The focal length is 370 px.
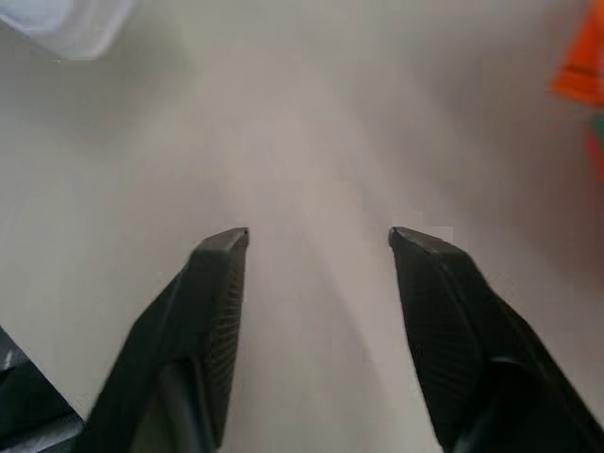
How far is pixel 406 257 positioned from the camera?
88 millimetres

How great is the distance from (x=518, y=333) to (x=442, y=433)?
0.03 meters

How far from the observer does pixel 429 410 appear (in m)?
0.07

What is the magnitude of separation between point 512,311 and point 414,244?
24 millimetres

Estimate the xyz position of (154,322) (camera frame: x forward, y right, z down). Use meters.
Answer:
(0.063, -0.024, 0.016)

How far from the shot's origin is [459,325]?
0.06 meters

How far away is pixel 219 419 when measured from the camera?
0.222 ft

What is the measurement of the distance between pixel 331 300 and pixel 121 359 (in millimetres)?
88

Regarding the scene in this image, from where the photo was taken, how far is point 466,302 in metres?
0.06

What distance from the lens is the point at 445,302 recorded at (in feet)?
0.21

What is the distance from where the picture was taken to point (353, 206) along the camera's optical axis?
15.5 centimetres

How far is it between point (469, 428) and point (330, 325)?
0.240 feet

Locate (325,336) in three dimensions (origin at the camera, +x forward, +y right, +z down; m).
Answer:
(0.131, 0.010, 0.039)

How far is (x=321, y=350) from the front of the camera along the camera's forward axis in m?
0.13

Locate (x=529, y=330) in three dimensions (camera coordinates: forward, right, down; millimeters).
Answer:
(61, 39, 17)

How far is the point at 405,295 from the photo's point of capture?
0.09 meters

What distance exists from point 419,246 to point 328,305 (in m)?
0.06

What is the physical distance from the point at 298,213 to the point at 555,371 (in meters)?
0.11
